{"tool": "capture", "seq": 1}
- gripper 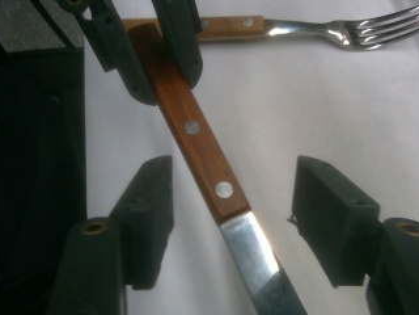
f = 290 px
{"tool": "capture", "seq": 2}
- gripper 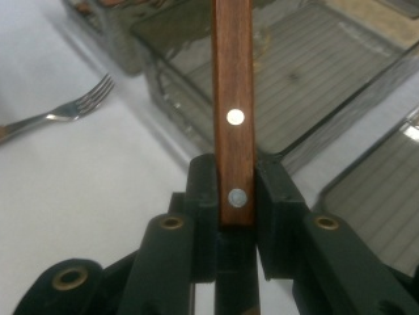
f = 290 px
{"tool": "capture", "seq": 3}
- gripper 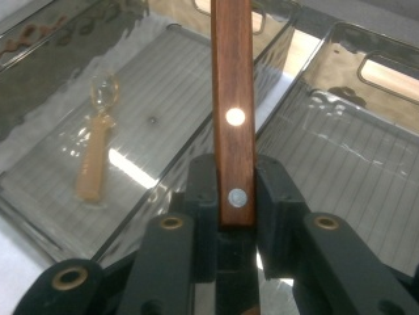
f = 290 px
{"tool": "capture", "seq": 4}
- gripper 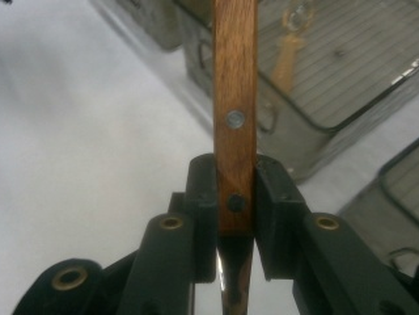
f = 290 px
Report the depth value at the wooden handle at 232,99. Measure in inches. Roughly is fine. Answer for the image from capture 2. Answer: approximately 3in
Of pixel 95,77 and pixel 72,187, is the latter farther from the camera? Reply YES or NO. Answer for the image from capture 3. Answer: NO
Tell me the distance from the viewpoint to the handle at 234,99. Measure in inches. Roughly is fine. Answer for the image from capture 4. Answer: approximately 3in
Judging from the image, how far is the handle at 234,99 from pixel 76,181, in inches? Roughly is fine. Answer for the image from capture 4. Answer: approximately 7in
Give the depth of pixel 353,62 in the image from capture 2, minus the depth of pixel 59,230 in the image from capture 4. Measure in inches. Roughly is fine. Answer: 4in
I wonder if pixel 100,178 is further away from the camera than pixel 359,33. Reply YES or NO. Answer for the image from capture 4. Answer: NO
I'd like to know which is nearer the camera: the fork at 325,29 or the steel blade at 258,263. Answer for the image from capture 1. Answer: the steel blade
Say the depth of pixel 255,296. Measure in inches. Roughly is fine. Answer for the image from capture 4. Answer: approximately 7in
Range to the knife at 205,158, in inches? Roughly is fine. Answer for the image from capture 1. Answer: approximately 4in
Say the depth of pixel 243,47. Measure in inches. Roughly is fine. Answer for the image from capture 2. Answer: approximately 3in
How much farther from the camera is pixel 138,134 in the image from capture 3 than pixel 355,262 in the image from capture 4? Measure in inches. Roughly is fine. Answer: 8in
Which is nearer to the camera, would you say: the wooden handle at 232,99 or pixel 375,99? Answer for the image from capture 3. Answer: the wooden handle at 232,99
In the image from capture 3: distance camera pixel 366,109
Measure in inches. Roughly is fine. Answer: approximately 11in
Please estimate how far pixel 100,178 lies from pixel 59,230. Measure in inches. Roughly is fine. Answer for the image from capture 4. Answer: approximately 2in
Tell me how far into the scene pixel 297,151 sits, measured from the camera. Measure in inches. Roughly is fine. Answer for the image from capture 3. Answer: approximately 10in
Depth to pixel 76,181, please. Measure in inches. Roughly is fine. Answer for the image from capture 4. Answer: approximately 9in
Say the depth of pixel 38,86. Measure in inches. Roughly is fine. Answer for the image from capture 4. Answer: approximately 11in
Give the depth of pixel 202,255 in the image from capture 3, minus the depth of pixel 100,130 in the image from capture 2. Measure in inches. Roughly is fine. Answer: -7in
